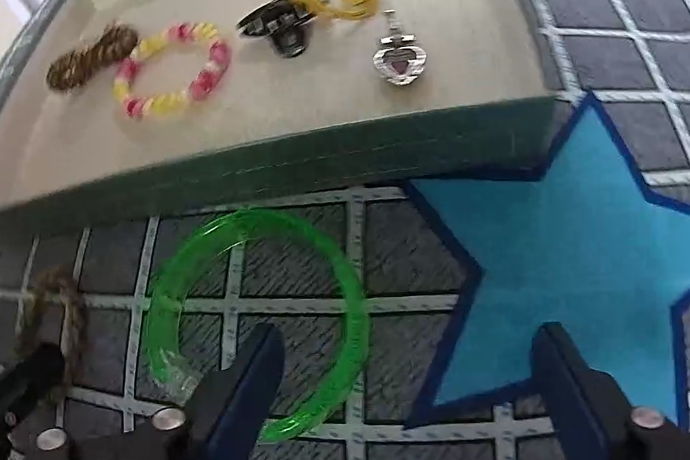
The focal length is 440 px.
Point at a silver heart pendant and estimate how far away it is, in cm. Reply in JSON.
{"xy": [400, 65], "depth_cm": 16.5}
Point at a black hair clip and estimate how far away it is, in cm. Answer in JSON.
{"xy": [281, 20], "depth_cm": 17.4}
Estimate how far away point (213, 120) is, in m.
0.171
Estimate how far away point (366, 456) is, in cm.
11.3
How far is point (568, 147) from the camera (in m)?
0.149
